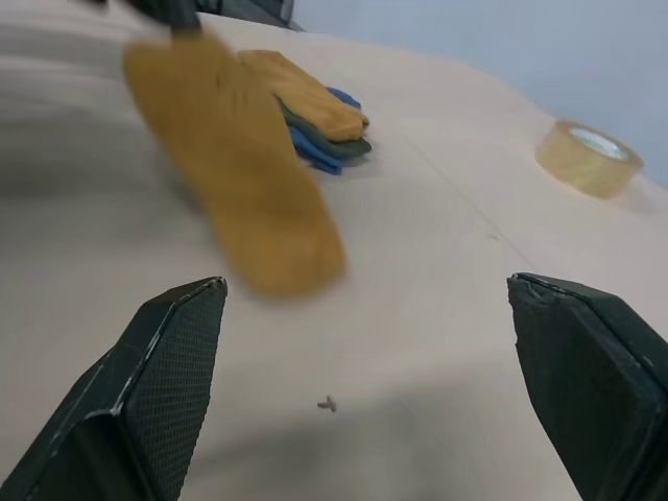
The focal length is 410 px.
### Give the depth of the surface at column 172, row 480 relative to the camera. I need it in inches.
2.7 in.

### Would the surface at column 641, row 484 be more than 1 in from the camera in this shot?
Yes.

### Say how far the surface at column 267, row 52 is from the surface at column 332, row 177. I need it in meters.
0.186 m.

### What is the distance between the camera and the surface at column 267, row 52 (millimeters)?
422 mm.

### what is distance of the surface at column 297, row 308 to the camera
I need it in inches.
8.4 in.

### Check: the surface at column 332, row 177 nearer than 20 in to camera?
Yes.

